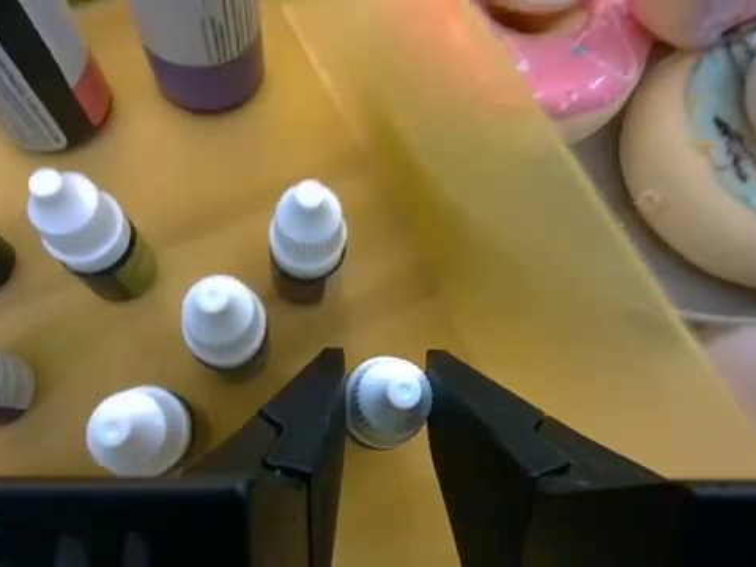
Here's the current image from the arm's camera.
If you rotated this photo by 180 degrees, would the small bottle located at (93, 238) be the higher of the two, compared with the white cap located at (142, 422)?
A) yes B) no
B)
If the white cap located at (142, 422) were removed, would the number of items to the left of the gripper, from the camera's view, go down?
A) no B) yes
B)
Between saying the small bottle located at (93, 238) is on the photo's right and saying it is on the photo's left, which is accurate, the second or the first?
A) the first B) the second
B)
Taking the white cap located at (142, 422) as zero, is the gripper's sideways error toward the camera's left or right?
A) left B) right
B)
